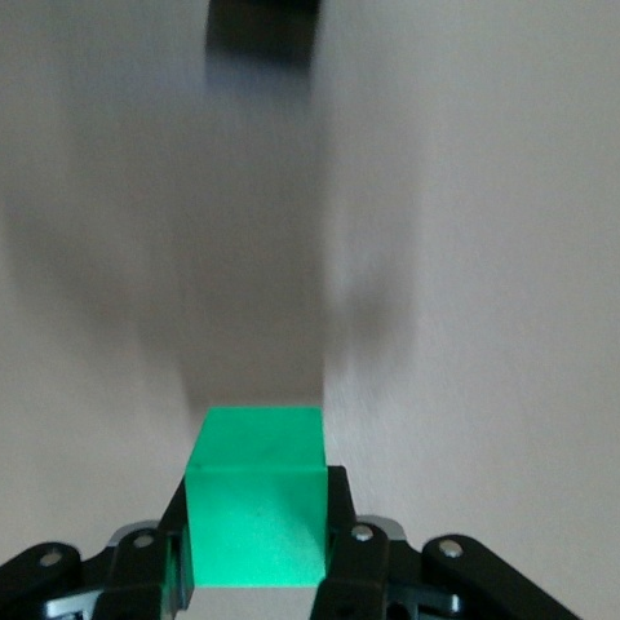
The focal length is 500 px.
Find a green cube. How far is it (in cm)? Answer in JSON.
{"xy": [255, 499], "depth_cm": 12.3}
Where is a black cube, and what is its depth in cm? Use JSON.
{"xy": [260, 30], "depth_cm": 15.8}
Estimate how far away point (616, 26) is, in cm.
16.3
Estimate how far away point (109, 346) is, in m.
0.181
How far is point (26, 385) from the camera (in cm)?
18.3
